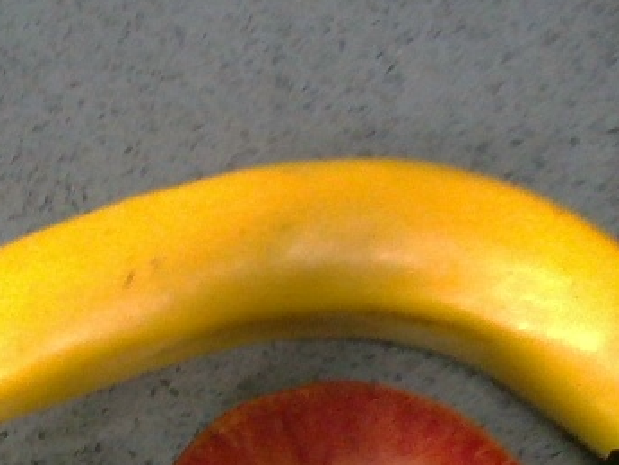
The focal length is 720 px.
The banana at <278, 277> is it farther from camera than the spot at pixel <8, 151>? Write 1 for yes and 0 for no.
0
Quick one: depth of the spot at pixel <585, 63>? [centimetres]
About 21.3 cm.
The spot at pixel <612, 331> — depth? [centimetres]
Roughly 13.9 cm from the viewpoint.
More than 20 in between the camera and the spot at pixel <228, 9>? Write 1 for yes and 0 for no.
0
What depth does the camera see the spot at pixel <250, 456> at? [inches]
Somewhere near 3.8 in.
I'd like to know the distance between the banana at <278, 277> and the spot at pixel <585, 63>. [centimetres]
Roughly 12.2 cm in a straight line.
